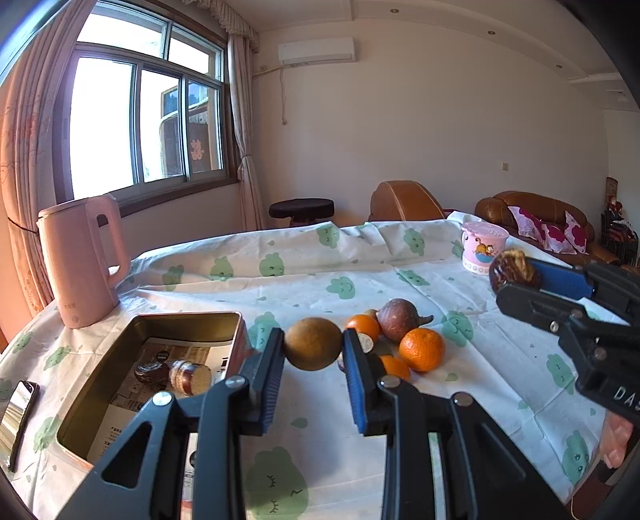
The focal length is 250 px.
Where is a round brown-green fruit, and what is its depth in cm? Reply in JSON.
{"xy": [312, 343], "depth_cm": 10.5}
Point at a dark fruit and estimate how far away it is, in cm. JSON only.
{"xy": [149, 371], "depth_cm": 18.7}
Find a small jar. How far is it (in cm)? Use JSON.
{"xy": [191, 375], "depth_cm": 18.3}
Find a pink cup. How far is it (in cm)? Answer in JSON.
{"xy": [482, 247], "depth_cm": 37.3}
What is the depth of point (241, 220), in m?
2.341
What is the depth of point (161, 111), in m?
1.209
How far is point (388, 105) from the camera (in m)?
1.981
